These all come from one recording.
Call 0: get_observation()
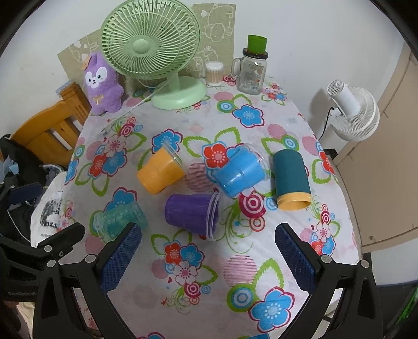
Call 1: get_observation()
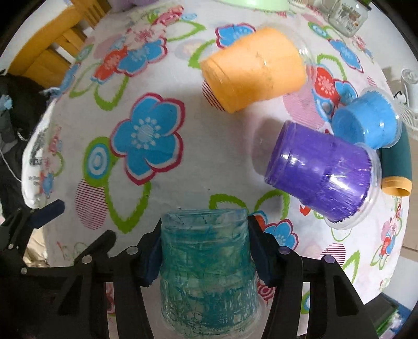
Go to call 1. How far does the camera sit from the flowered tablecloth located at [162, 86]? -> around 15.3 centimetres
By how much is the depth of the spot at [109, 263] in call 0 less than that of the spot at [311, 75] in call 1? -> 8.0 centimetres
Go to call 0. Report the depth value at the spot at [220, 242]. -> around 26.3 centimetres
